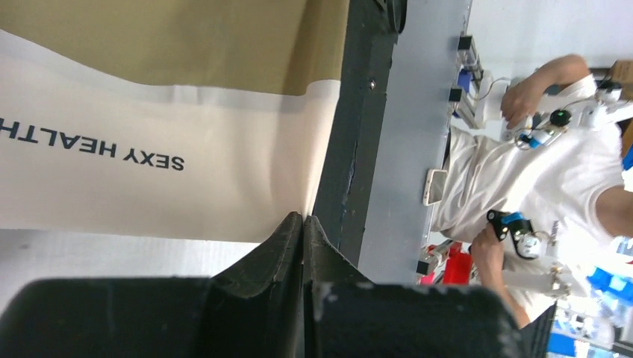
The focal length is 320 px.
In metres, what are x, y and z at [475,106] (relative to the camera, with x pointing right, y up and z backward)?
(0.463, 0.222, -0.927)

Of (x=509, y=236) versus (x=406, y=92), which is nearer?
(x=406, y=92)

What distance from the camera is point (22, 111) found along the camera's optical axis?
123 mm

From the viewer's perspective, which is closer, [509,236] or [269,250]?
[269,250]

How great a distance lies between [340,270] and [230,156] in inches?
4.58

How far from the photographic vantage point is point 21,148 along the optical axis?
0.124m

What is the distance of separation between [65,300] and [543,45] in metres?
2.406

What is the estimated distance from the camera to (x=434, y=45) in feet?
1.874

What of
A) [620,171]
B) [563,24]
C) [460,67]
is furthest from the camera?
[563,24]

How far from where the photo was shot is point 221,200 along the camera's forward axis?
17.7cm

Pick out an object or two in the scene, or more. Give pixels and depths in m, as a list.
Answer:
- panel (149,186): 0.161 m

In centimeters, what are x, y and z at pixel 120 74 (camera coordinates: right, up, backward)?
(-9.0, 5.0, -14.8)

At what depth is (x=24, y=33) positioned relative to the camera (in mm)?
120

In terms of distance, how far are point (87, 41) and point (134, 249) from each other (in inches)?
4.13

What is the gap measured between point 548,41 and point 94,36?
92.36 inches

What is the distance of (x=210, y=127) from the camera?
17.6 centimetres

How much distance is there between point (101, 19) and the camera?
0.136 m

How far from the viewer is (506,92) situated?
0.915 m
